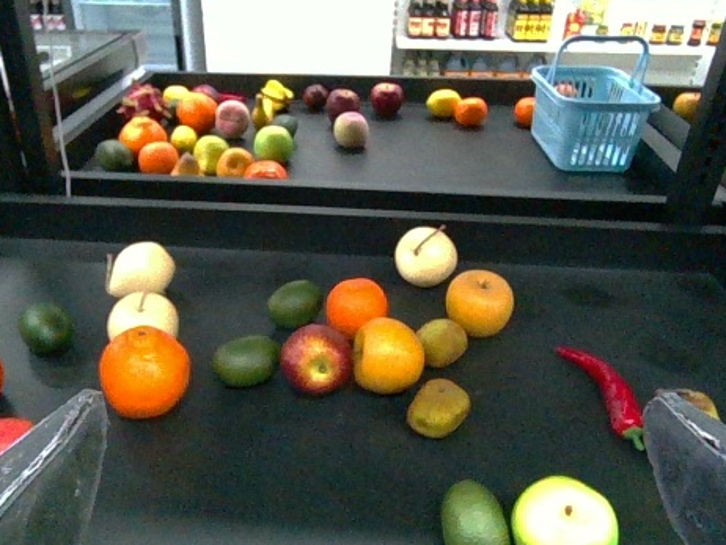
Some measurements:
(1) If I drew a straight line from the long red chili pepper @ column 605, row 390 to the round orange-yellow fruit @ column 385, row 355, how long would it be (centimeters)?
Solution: 25.4 cm.
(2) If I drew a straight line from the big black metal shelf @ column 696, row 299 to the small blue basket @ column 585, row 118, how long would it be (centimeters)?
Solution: 55.2 cm.
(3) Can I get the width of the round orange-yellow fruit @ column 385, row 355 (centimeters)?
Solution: 8.1 cm.
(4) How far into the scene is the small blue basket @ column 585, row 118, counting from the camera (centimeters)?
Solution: 130.7 cm.
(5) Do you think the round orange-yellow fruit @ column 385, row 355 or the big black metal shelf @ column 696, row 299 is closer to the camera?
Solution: The round orange-yellow fruit.
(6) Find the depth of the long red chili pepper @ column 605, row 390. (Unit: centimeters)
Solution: 70.3 cm.
